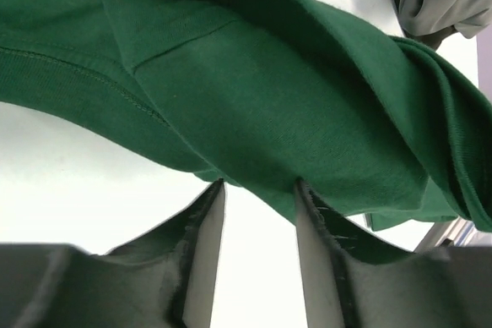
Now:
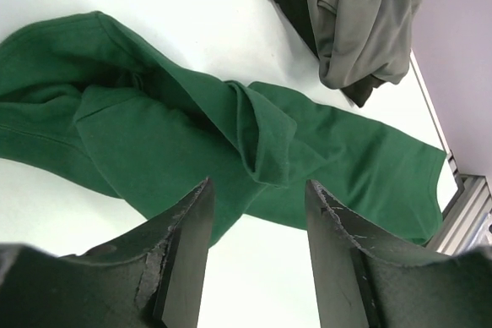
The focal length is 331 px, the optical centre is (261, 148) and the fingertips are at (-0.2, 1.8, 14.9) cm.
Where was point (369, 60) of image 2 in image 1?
[467, 2]
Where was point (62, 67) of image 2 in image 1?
out of view
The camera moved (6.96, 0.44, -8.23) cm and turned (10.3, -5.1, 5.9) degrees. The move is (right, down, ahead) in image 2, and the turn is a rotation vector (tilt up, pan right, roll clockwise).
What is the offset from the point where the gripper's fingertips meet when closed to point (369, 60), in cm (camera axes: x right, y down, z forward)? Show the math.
In image 1: (467, 2)
Lens distortion: small
With the camera's turn undone = (467, 2) rotated by (-10.3, 5.1, -5.9) degrees = (481, 41)
Parallax in x = 481 - 369 = 112 px
Pixels from centre = 481 - 261 = 220 px
Depth = (focal length * move right - pixels from centre * move ahead) / parallax = (331 * 6.96 - 220 * (-8.23)) / 112 = (2303.76 - (-1810.6)) / 112 = 4114.36 / 112 = 36.7 cm
Right of the camera = (x - centre x) * depth / focal length = (369 - 261) * 36.7 / 331 = 12.0 cm
Down from the camera = (y - centre y) * depth / focal length = (60 - 148) * 36.7 / 331 = -9.8 cm
Offset = (right, down, depth) - fingertips = (12.0, -9.8, 36.7) - (-0.2, 1.8, 14.9) = (12.2, -11.6, 21.8) cm
Between the fingers? no
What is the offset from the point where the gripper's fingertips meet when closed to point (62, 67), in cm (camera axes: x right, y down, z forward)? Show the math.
In image 1: out of view, so can't triangulate
Depth by eye: about 24.3 cm
Right of the camera: about -14.9 cm
Down from the camera: about -6.0 cm
Offset = (right, down, depth) - fingertips = (-14.9, -6.0, 24.3) - (-0.2, 1.8, 14.9) = (-14.7, -7.8, 9.4) cm
Between the fingers? no
